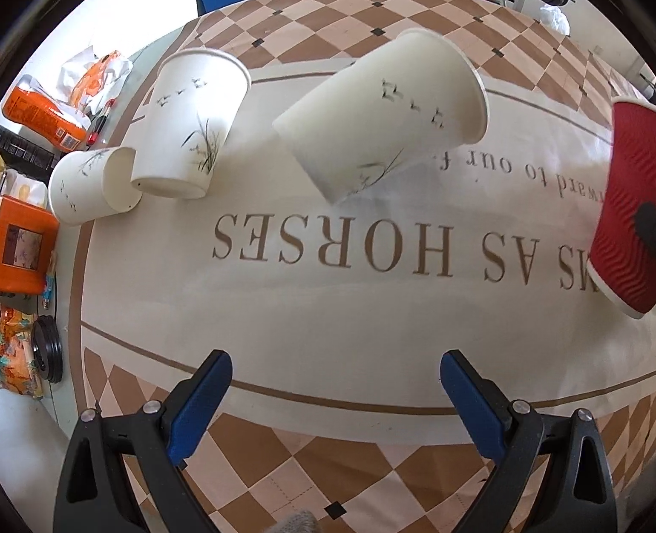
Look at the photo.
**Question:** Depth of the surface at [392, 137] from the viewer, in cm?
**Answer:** About 9.8cm.

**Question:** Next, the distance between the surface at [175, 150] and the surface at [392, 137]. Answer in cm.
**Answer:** About 11.5cm.

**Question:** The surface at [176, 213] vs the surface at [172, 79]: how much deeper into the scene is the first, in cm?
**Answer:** About 5.8cm.

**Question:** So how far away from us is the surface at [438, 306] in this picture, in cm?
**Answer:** About 13.0cm.

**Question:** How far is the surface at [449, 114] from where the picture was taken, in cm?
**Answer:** About 9.2cm.

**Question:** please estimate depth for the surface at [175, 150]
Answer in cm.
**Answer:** About 11.9cm.

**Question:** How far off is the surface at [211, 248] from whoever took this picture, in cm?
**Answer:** About 15.7cm.

